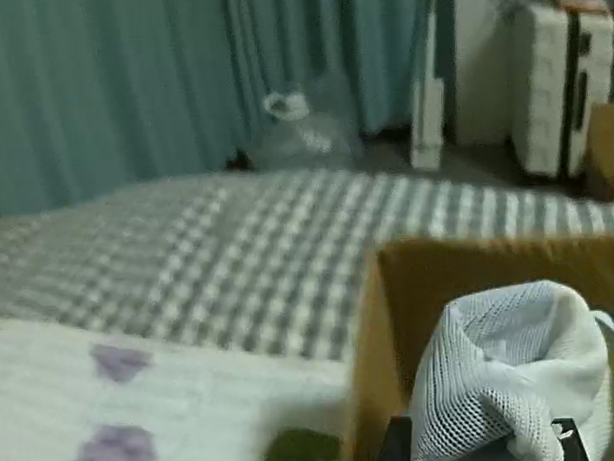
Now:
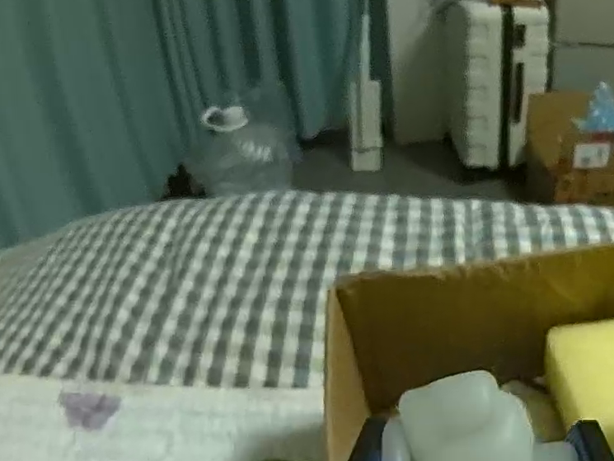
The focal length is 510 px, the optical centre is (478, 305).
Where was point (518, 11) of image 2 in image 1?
[584, 20]
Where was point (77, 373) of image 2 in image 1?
[113, 329]
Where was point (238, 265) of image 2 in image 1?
[285, 238]
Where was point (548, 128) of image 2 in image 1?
[609, 137]
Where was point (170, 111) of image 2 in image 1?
[233, 97]
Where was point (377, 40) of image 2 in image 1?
[443, 40]
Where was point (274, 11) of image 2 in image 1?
[342, 5]
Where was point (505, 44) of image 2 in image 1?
[570, 51]
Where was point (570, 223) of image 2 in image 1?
out of view
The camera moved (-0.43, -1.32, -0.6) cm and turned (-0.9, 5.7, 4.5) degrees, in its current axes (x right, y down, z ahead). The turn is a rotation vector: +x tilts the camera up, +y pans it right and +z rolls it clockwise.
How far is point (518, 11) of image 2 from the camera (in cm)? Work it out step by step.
Match in image 1: (584, 20)
Lens distortion: too large to triangulate
Depth by eye ≈ 135.3 cm
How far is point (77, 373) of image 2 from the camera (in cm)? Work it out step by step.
Match in image 1: (113, 329)
Lens distortion: too large to triangulate
Depth by eye ≈ 25.0 cm
